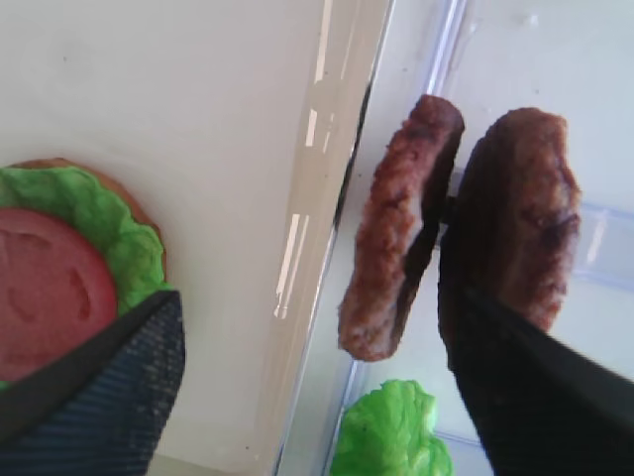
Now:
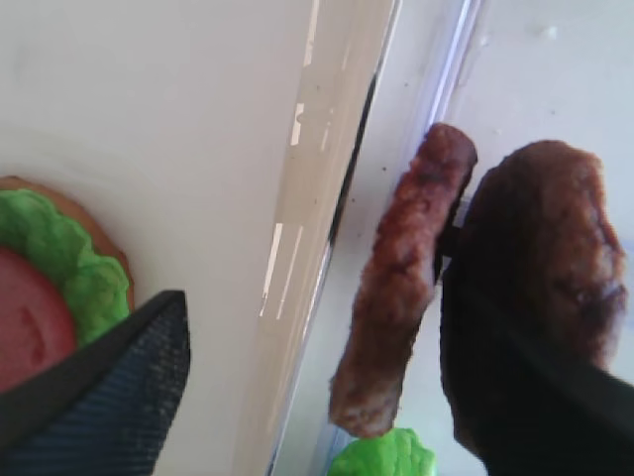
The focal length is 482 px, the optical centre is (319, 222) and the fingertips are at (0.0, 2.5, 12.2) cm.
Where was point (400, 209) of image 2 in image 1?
[393, 158]
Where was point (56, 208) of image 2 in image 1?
[100, 183]
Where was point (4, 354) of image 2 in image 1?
[54, 312]
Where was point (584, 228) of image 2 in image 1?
[546, 170]
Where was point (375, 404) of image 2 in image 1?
[376, 323]
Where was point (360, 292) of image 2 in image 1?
[361, 225]
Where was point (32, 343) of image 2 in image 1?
[79, 302]
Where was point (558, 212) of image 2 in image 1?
[525, 160]
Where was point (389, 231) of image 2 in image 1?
[384, 174]
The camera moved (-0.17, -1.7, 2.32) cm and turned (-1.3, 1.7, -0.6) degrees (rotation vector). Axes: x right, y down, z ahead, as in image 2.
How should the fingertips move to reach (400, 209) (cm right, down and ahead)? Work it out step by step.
Match in image 1: (393, 158)
Lens distortion: small
Without the rotation = (393, 158) rotated by (1.3, -1.7, 0.6) degrees = (379, 148)
Parallax in y = 148 - 209 = -61 px
Pixels from centre = 148 - 222 = -74 px
Depth = (focal length × move down - pixels from centre × move ahead) / parallax = (482 × (-1.7) - (-74) × 2.32) / (-61) = (-819.4 - (-171.68)) / (-61) = -647.72 / (-61) = 10.6 cm
Right of the camera = (x - centre x) × depth / focal length = (400 - 319) × 10.6 / 482 = 1.8 cm
Down from the camera = (y - centre y) × depth / focal length = (209 - 222) × 10.6 / 482 = -0.3 cm
Offset = (right, down, depth) - fingertips = (1.8, -0.3, 10.6) - (0.0, 2.5, 12.2) = (1.8, -2.8, -1.6) cm
Between the fingers? no
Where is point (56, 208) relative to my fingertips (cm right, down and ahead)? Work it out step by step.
Match in image 1: (100, 183)
Lens distortion: small
Without the rotation = (100, 183) rotated by (1.3, -1.7, 0.6) degrees = (82, 169)
Parallax in y = 169 - 208 = -39 px
Pixels from centre = 169 - 222 = -53 px
Depth = (focal length × move down - pixels from centre × move ahead) / parallax = (482 × (-1.7) - (-53) × 2.32) / (-39) = (-819.4 - (-122.96)) / (-39) = -696.44 / (-39) = 17.9 cm
Right of the camera = (x - centre x) × depth / focal length = (56 - 319) × 17.9 / 482 = -9.8 cm
Down from the camera = (y - centre y) × depth / focal length = (208 - 222) × 17.9 / 482 = -0.5 cm
Offset = (right, down, depth) - fingertips = (-9.8, -0.5, 17.9) - (0.0, 2.5, 12.2) = (-9.8, -3.0, 5.7) cm
Between the fingers? no
